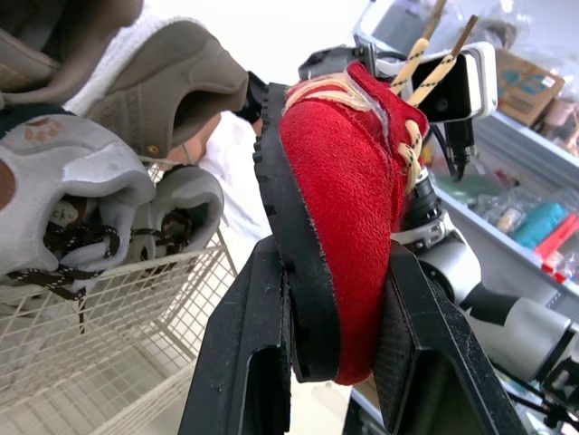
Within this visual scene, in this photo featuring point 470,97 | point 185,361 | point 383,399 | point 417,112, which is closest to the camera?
point 383,399

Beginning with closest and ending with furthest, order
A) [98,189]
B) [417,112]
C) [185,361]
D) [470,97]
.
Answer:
1. [417,112]
2. [98,189]
3. [470,97]
4. [185,361]

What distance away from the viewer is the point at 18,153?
15.9 centimetres

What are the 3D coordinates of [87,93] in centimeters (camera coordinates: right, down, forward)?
(-14.7, -8.7, 25.5)

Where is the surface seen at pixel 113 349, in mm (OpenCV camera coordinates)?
(-172, 130, 340)

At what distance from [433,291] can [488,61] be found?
7.96 inches

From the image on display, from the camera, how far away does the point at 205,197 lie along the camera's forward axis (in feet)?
0.88

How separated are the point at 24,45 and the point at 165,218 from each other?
0.14 m

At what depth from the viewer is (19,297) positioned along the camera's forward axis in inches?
6.26

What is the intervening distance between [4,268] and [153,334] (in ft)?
0.81

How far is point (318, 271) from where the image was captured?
0.07 meters

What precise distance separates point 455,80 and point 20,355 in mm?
311

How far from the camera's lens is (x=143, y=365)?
13.82 inches

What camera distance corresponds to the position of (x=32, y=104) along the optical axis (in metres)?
0.17

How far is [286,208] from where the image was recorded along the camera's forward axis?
73 mm

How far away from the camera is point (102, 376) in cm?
31.5

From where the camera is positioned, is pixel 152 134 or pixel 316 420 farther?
pixel 316 420

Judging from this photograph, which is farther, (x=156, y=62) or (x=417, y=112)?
(x=156, y=62)

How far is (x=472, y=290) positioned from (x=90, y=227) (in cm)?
32.5

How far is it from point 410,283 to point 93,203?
0.18 m

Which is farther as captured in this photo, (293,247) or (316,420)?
(316,420)

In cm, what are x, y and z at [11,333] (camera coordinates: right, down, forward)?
(-13.7, 5.8, 17.1)

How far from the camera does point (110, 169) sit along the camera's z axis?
0.538 ft
